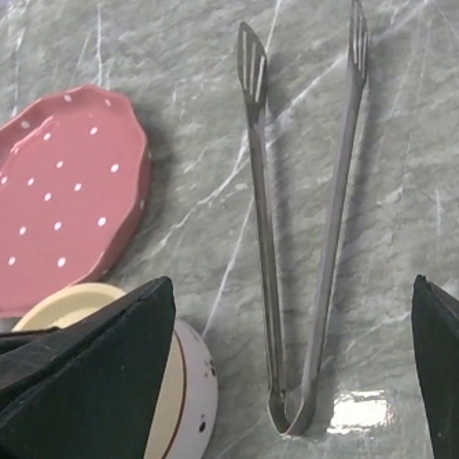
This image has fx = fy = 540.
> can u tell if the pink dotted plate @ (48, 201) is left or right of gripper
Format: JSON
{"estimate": "left"}
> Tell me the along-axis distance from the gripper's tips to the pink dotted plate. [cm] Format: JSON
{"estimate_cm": 20.0}
